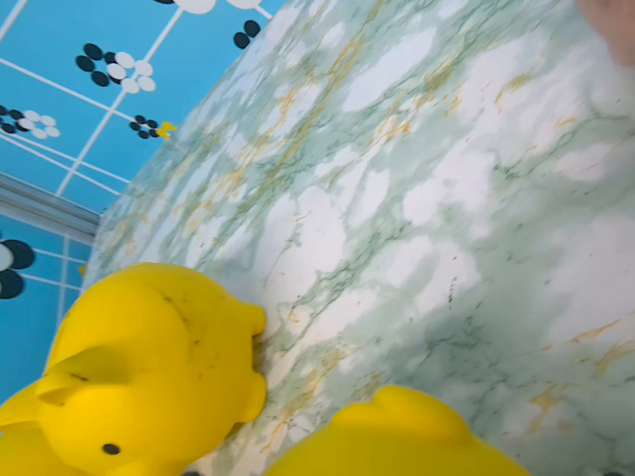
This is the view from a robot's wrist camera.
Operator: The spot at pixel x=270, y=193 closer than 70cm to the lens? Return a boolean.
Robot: True
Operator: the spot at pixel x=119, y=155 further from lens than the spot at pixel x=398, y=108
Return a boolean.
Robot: True
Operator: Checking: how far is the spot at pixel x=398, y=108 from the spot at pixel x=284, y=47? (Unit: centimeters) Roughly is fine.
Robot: 21
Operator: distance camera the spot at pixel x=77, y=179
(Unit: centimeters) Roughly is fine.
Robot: 75
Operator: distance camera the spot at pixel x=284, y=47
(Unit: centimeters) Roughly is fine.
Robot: 42
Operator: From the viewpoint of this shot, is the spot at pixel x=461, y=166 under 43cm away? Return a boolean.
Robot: True
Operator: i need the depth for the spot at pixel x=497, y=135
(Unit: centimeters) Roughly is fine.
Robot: 19
